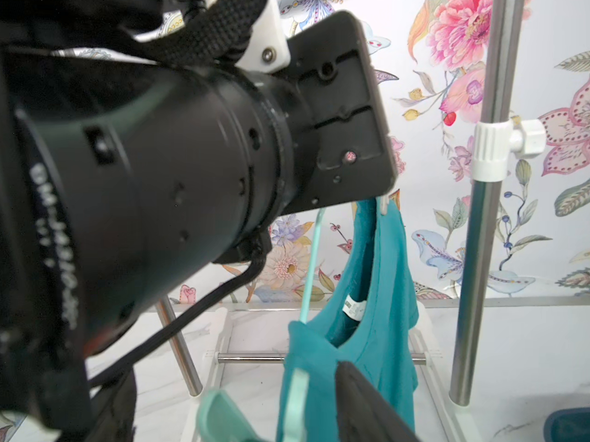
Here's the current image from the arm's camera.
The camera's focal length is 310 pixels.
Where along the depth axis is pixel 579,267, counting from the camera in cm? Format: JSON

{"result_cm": 71.5}

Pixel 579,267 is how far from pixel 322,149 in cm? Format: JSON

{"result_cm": 79.0}

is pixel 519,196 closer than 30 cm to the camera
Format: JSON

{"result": false}

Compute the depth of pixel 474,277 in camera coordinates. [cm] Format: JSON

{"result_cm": 38.6}

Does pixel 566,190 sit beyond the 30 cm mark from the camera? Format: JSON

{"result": true}

